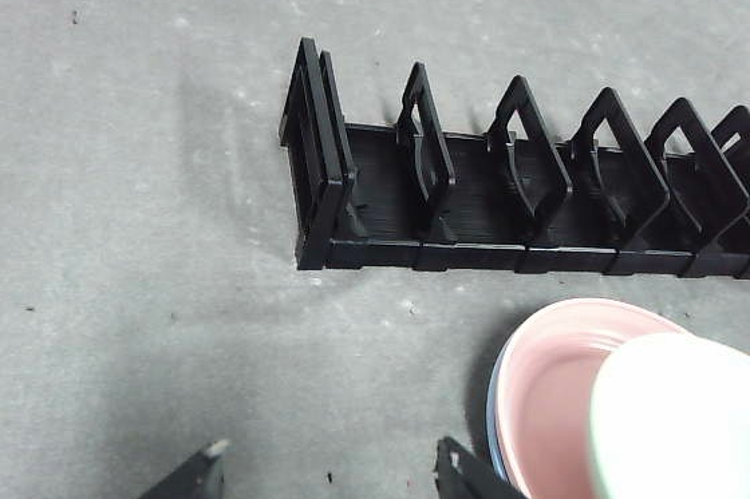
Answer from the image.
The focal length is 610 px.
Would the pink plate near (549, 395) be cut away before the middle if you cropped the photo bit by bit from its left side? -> No
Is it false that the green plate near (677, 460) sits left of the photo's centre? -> Yes
